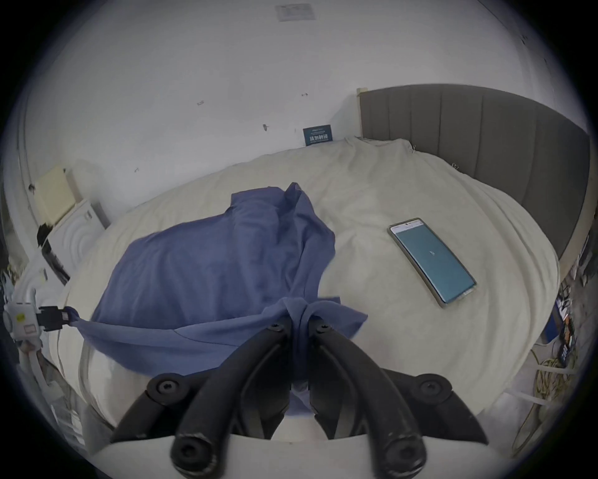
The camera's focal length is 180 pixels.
**How much larger is the depth of the point at column 332, row 139 than that of the point at column 372, row 157 in centimetres? Leave out the unit.**
47.7

**how far between the point at column 291, row 191 and the point at column 422, row 260
Give it in centimetres. Leave out the unit.**
26.5

**How far is the point at column 213, row 123 from me, looking through this camera in centimetres? Leave out the unit.**
83.4

**Roughly how far is the point at column 281, row 115 from the point at column 372, row 157 in the actual scene in centimetres? Leave out the unit.**
67.8

**From the camera's viewpoint, is the point at column 416, row 218 closer in than the point at column 281, row 115? (Y/N)**
Y

